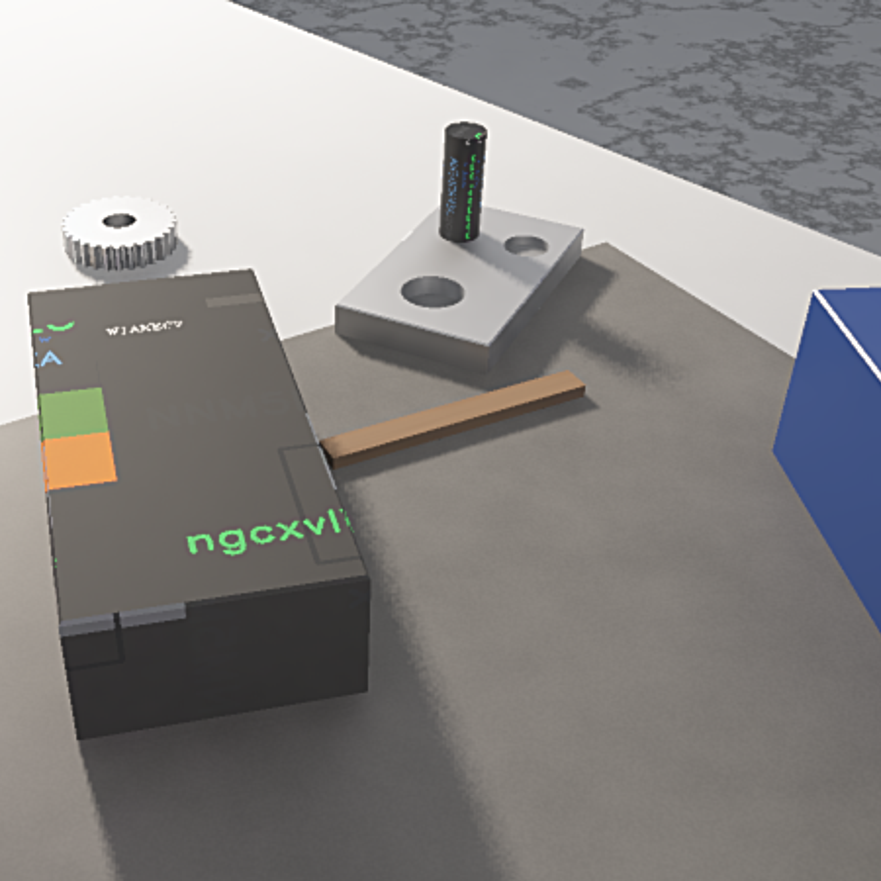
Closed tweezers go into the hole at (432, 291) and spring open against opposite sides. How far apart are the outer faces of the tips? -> roughly 2.0cm
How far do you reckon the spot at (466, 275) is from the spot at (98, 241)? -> roughly 12.3cm
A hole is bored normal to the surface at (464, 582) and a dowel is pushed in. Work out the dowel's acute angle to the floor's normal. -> roughly 0°
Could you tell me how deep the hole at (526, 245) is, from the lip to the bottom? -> roughly 0.3cm
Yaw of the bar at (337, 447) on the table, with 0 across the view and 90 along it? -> roughly 30°
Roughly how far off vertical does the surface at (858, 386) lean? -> roughly 0°
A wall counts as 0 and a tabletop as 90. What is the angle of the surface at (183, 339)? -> roughly 90°
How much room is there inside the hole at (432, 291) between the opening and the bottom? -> roughly 0.6cm
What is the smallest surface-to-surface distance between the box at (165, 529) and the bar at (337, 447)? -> roughly 0.9cm
